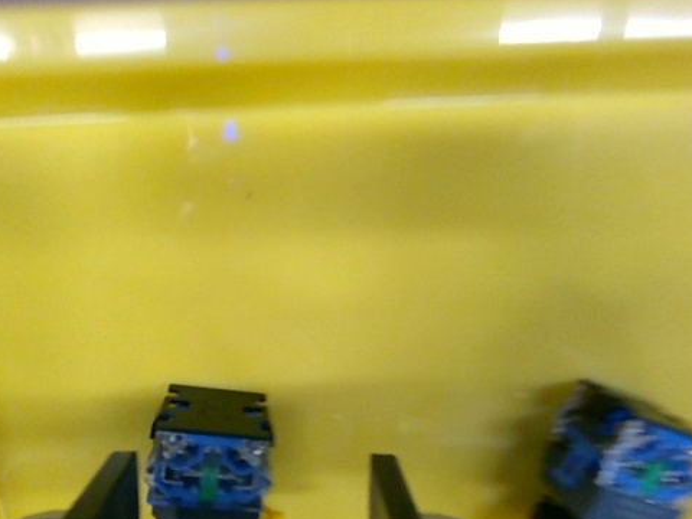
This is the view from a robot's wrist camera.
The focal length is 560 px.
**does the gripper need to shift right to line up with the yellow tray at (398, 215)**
yes

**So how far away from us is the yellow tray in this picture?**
~17.7 centimetres

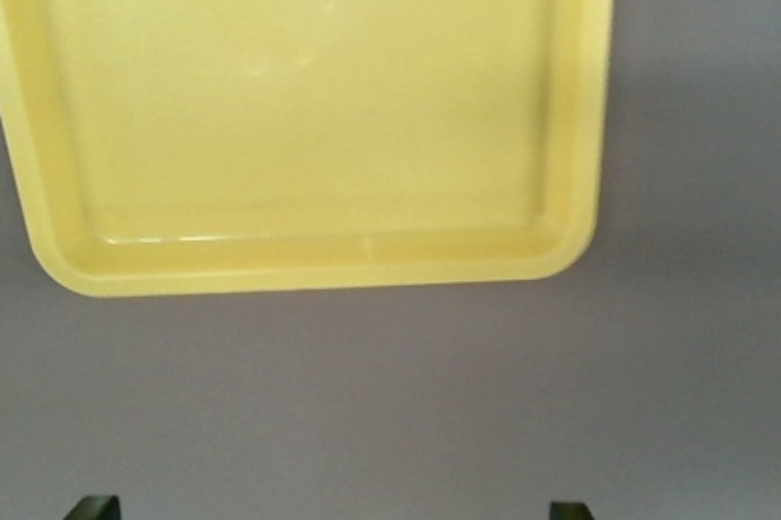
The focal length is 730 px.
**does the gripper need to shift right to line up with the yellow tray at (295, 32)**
no

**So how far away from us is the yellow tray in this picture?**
~41.2 centimetres

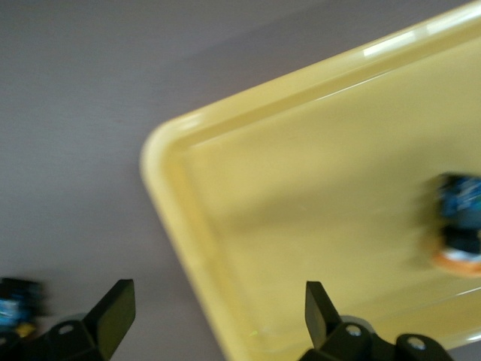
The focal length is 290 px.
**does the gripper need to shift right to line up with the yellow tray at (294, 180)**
yes

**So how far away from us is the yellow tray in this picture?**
~24.9 centimetres

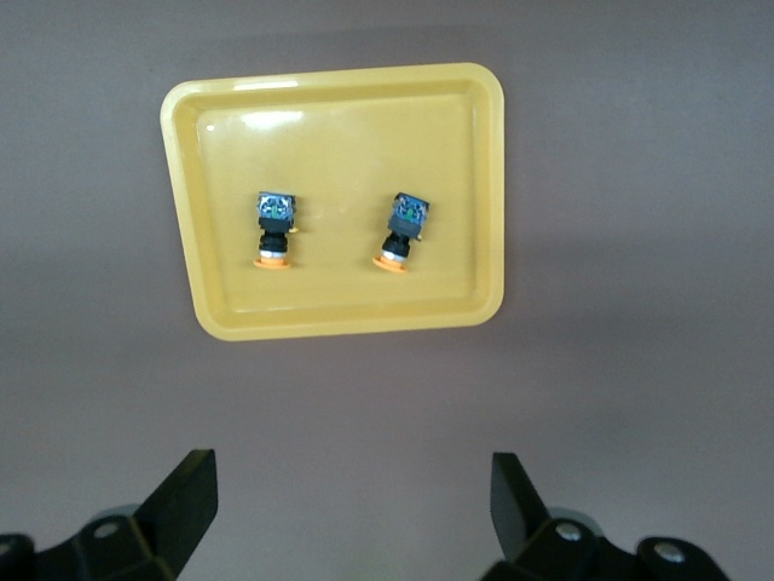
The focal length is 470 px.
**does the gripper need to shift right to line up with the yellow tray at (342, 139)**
no

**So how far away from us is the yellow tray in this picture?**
~48.7 centimetres

